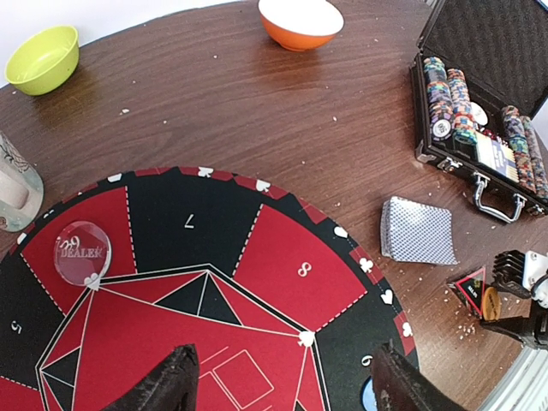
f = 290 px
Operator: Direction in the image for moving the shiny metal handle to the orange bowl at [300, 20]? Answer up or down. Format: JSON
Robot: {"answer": "up"}
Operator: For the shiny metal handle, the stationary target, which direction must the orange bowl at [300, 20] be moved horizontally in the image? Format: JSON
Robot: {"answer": "right"}
